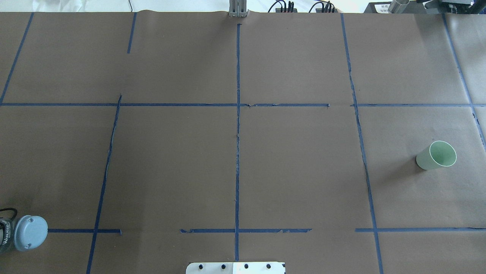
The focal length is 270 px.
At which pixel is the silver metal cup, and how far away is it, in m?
(396, 6), 1.077 m
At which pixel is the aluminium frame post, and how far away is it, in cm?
(237, 8), 99.1 cm
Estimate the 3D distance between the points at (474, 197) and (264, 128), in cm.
66.2
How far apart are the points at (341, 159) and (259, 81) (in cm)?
37.6
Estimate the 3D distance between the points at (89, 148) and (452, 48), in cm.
132.0
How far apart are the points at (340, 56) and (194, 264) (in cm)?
84.1
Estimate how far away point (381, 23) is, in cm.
102.3
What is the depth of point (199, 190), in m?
0.796
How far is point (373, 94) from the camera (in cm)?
91.3
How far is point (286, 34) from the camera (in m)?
1.005
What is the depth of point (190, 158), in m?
0.830
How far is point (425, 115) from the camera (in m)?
0.889
